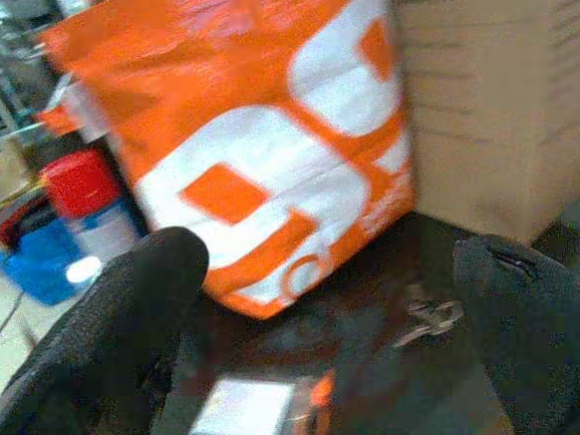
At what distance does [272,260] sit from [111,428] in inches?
13.71

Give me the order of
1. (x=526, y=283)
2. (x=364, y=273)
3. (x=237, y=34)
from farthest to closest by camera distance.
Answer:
(x=364, y=273)
(x=237, y=34)
(x=526, y=283)

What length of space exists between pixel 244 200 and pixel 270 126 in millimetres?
71

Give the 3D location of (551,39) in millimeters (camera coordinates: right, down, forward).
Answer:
(210, -143, 322)

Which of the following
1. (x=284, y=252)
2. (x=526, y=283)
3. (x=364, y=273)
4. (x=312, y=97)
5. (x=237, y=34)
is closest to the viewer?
(x=526, y=283)

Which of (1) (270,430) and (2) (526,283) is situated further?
(1) (270,430)

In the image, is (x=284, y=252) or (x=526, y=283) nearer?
(x=526, y=283)

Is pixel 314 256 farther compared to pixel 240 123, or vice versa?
pixel 314 256

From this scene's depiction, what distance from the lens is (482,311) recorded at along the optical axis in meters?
0.086

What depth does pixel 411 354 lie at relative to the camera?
365 millimetres

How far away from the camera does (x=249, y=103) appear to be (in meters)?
0.342

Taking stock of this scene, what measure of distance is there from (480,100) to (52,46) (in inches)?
15.18

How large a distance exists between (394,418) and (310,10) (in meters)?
0.338

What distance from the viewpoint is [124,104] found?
33.6 cm

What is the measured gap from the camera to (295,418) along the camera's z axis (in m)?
0.330

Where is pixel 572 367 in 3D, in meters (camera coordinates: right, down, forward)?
(0.045, 0.024, 0.063)

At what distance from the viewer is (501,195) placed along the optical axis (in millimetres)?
429

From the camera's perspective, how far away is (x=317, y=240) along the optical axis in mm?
427

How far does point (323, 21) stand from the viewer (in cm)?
33.9

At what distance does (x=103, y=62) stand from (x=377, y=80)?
24.4 cm

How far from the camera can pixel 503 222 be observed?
1.459 ft

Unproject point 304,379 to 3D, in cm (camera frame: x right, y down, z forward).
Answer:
(1.3, 14.5, 36.0)

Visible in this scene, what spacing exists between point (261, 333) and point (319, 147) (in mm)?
204
